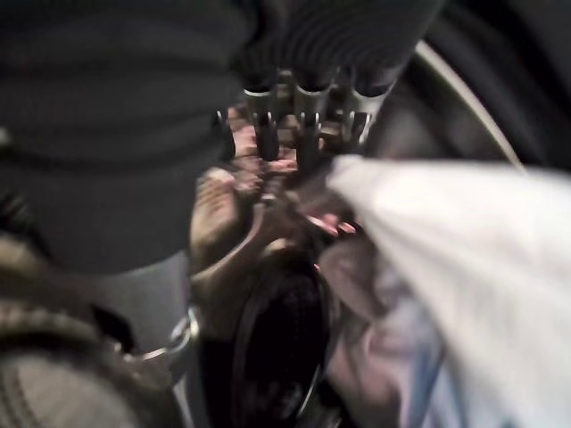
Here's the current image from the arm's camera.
range to the point at <415, 43>: 6.7cm.
farther from camera (the point at <368, 21> vs the point at <512, 179>): The point at <512, 179>.
point-to-point distance the point at <368, 21>–the point at <299, 157>: 8.7cm.
closer to viewer the point at <16, 37> vs the point at <140, 399>: The point at <16, 37>.
the point at <299, 157> camera distance: 14.4cm.
depth to the point at <62, 297>: 11.5cm.
